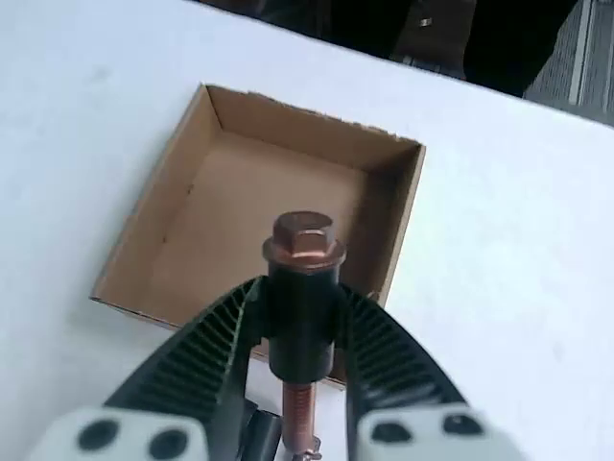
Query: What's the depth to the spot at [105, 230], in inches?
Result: 11.7 in.
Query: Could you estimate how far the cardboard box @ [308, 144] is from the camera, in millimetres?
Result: 308 mm.
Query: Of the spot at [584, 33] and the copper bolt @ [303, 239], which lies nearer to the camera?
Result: The copper bolt @ [303, 239].
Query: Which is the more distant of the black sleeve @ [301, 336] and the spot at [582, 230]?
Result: The spot at [582, 230].
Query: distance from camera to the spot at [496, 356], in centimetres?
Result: 27.1 cm.
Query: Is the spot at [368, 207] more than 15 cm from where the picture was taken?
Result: Yes.
